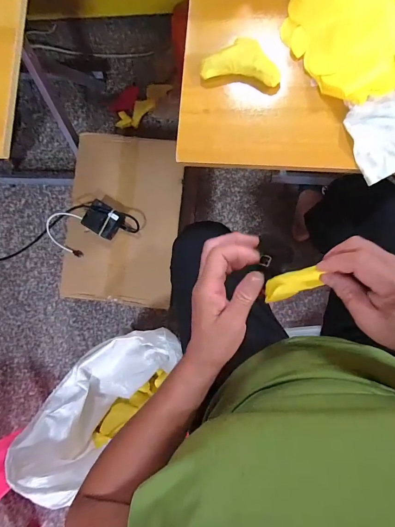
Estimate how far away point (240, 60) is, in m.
0.402
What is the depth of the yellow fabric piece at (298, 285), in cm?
31.0
